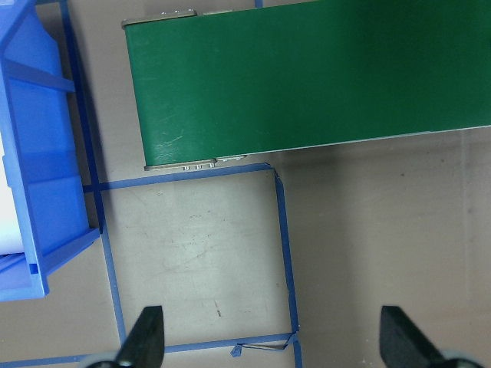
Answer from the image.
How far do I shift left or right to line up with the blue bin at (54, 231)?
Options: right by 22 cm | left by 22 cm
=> left by 22 cm
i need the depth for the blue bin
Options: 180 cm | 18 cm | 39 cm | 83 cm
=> 39 cm
